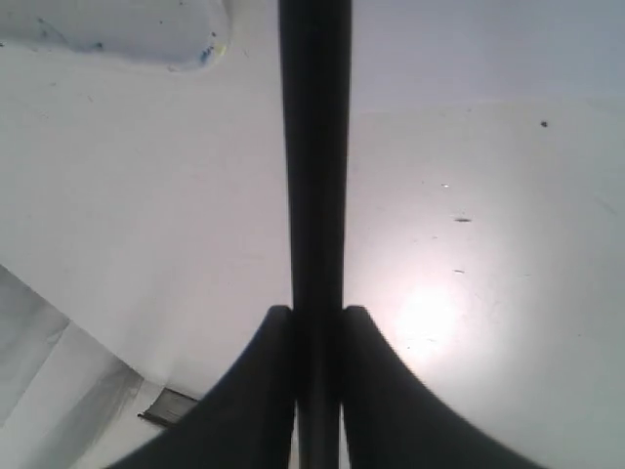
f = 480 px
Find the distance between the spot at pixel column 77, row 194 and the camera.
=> 33.3 centimeters.
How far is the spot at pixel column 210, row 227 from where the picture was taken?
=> 29.2 centimeters.
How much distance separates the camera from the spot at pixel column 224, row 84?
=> 18.6 centimeters.
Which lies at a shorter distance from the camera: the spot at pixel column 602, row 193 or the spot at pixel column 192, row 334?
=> The spot at pixel column 602, row 193.
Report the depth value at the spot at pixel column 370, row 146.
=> 18.3 centimeters.
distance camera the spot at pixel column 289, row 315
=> 10.8 centimeters.
